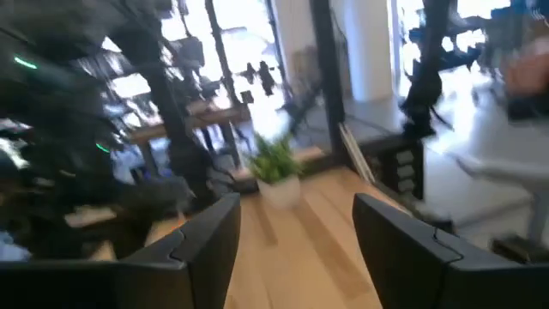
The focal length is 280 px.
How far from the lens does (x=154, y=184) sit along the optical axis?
0.242 m

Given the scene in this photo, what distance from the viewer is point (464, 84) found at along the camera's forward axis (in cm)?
349.2

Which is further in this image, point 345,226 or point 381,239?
point 345,226

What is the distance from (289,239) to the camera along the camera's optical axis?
0.484 meters

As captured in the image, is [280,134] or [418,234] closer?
[418,234]

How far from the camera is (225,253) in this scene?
0.269 feet

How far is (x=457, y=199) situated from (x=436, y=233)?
6.736ft

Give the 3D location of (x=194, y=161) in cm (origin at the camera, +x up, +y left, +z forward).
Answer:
(-1.0, 18.0, 61.1)

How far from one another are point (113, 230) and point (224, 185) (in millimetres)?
428

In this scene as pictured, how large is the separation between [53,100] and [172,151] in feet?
1.269

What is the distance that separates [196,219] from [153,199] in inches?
7.10

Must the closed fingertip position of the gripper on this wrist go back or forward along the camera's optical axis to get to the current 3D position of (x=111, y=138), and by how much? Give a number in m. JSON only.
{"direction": "forward", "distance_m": 0.158}

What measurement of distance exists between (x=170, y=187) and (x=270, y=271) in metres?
0.241

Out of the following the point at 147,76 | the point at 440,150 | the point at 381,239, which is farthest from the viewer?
the point at 440,150

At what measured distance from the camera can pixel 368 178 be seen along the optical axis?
0.614 metres

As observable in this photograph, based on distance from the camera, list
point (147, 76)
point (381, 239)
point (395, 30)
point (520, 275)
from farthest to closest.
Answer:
1. point (395, 30)
2. point (147, 76)
3. point (381, 239)
4. point (520, 275)

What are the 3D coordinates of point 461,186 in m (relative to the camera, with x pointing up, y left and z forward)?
(-0.202, -1.271, 1.895)

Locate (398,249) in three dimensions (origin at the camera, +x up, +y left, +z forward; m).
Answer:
(-0.025, -0.033, 0.075)

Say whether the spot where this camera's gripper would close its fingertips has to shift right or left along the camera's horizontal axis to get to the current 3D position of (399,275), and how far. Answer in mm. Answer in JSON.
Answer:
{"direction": "right", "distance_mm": 23}

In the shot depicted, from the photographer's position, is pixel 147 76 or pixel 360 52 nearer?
pixel 147 76

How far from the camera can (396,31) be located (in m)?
3.795

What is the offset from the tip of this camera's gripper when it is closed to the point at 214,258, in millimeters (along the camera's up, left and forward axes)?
(-7, 26, -37)

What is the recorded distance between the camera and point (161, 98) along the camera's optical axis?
0.542m

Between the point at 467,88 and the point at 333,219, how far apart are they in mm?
3917

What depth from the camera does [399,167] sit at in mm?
734

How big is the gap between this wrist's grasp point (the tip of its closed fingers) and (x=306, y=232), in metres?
0.399

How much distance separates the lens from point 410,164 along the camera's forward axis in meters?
0.739
